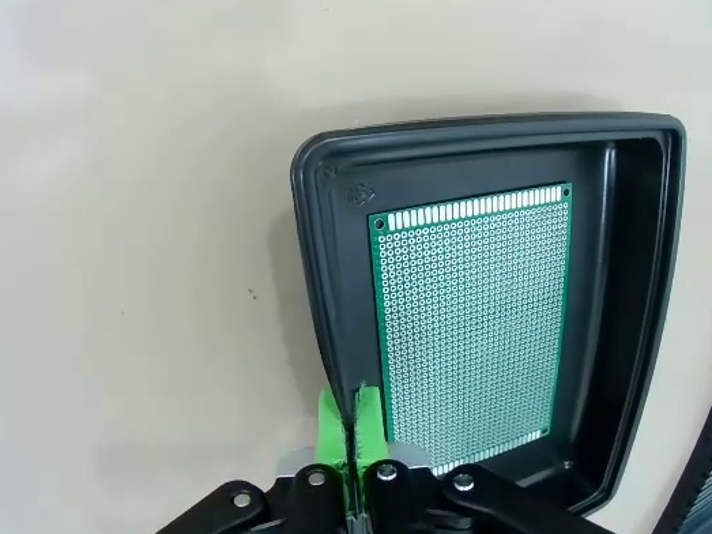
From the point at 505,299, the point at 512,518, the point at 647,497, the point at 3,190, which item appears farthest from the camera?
the point at 647,497

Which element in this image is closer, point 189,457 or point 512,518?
point 512,518

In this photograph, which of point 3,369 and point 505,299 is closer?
point 3,369

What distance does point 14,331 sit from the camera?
0.408ft

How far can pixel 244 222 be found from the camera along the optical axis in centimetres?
13.7

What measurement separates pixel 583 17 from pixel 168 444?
0.210 m

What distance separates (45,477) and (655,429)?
1.031ft

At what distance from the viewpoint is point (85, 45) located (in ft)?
0.352

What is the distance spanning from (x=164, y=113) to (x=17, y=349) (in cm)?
8.5

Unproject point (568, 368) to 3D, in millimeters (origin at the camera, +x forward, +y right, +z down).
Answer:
(194, 90, 43)

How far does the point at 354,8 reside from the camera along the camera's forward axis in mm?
127

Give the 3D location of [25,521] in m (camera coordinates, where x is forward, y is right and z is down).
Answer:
(0.143, -0.131, 0.099)

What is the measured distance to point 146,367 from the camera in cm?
14.2

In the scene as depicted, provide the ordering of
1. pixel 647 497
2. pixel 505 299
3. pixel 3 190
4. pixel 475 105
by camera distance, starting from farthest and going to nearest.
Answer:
pixel 647 497
pixel 505 299
pixel 475 105
pixel 3 190

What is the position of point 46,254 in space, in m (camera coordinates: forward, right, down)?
(0.121, -0.088, -0.004)

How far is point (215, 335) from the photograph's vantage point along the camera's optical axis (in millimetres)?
145

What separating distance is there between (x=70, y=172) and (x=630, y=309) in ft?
0.658

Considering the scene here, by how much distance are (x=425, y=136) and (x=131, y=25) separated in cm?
8.3

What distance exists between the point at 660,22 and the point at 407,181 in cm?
13.7

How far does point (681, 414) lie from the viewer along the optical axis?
0.842 ft

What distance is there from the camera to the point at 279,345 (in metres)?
0.153

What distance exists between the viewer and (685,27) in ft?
0.538

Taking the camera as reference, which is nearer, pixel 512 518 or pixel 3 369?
pixel 512 518
